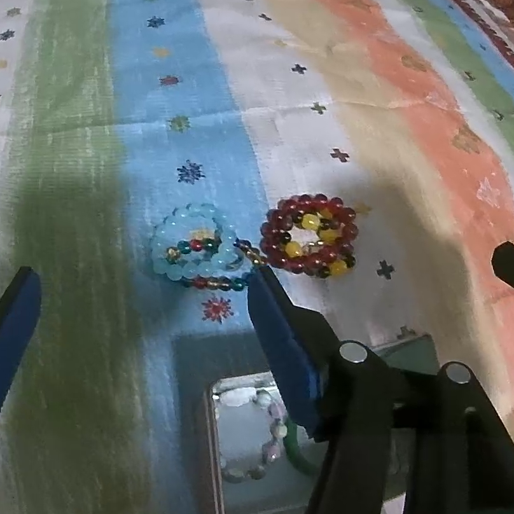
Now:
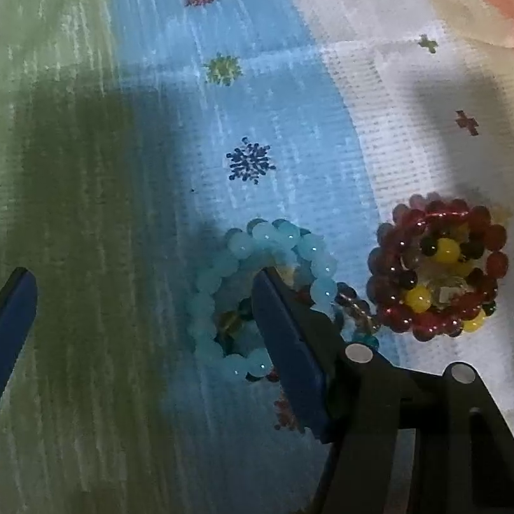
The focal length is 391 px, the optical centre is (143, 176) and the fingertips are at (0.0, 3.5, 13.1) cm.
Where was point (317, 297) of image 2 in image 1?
[226, 243]
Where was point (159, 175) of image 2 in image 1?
[138, 179]
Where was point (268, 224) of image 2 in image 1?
[199, 206]
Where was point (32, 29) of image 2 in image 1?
[62, 91]
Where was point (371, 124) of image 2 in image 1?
[266, 154]
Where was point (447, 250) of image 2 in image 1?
[310, 221]
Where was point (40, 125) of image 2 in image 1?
[68, 147]
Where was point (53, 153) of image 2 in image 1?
[76, 163]
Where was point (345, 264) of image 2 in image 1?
[246, 230]
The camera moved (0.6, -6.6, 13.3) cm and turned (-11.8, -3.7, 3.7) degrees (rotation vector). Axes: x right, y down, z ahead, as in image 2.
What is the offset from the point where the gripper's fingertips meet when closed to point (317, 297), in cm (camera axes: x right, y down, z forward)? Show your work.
Match in image 1: (226, 243)
Lens distortion: too large to triangulate
Estimated depth ≈ 14.7 cm
Right of the camera ≈ 7.3 cm
Down from the camera ≈ 5.0 cm
Offset = (right, down, depth) - fingertips = (7.3, 5.0, 14.7) - (0.0, 3.5, 13.1) = (7.3, 1.5, 1.6) cm
Between the fingers? no
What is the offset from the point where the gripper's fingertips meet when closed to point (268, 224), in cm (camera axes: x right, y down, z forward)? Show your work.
Match in image 1: (199, 206)
Lens distortion: small
Corrected for the turn = (199, 206) rotated by (11.8, 3.7, -3.7) degrees = (225, 120)
Parallax in y = 120 - 224 = -104 px
Pixels from centre = 120 - 176 = -56 px
Depth = (focal length × move down - pixels from centre × move ahead) / parallax = (391 × (-6.6) - (-56) × 13.3) / (-104) = (-2580.6 - (-744.8)) / (-104) = -1835.8 / (-104) = 17.7 cm
Right of the camera ≈ 5.9 cm
Down from the camera ≈ 2.3 cm
Offset = (right, down, depth) - fingertips = (5.9, 2.3, 17.7) - (0.0, 3.5, 13.1) = (5.9, -1.2, 4.6) cm
Between the fingers? no
